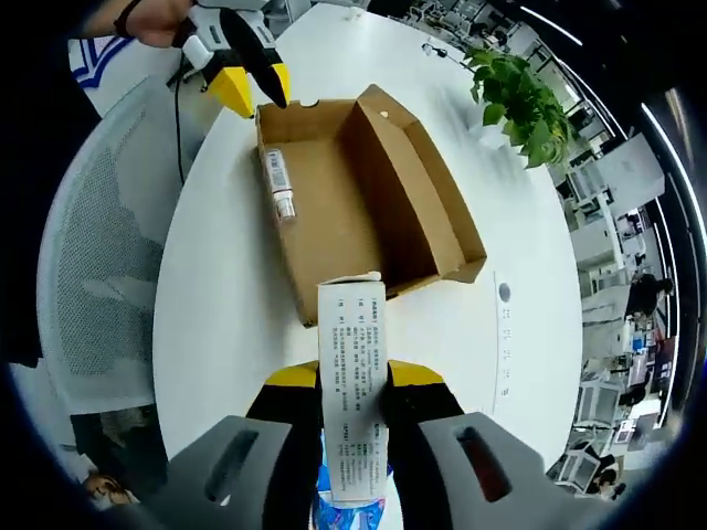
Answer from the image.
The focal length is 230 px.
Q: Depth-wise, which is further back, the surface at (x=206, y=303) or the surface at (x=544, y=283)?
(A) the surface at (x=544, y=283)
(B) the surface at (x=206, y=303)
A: A
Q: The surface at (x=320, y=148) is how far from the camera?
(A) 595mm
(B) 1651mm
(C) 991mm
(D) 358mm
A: D
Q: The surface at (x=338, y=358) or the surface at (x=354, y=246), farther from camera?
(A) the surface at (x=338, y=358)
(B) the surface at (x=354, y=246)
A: B
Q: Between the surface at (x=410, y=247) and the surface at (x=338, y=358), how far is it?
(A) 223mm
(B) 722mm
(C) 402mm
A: A
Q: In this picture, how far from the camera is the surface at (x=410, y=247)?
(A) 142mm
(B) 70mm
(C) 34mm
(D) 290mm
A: D
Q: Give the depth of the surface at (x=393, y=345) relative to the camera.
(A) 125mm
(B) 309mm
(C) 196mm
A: B
